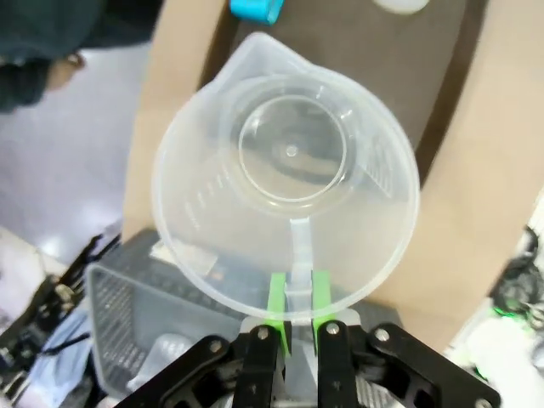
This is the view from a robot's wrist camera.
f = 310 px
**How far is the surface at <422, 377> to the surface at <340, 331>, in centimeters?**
3.3 centimeters.

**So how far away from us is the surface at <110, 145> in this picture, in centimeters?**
136.0 centimeters.

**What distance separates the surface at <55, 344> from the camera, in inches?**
52.0 inches.

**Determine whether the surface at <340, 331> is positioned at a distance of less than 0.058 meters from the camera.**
No.

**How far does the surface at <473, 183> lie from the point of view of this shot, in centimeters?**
35.7 centimeters.

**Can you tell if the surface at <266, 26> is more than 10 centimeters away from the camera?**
Yes.

